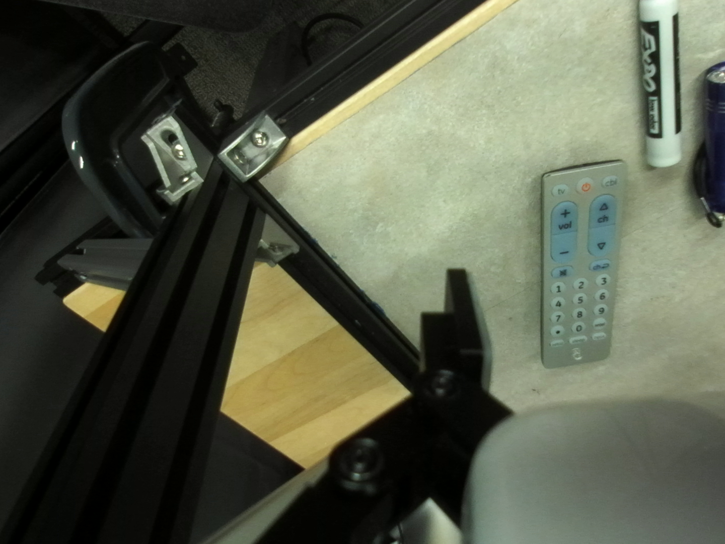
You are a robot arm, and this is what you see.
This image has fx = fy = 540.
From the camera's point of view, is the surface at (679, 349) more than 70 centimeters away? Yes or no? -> No.
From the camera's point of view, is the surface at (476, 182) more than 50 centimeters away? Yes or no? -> No.
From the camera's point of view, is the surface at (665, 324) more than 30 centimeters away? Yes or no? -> Yes.
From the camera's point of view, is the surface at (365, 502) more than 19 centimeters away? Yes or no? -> No.
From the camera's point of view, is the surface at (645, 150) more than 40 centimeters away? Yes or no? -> No.
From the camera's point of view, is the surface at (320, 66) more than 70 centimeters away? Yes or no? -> No.
